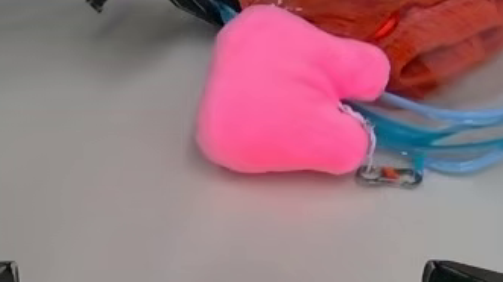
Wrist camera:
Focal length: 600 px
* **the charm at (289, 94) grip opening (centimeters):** 7.6
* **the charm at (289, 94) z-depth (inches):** 11.7
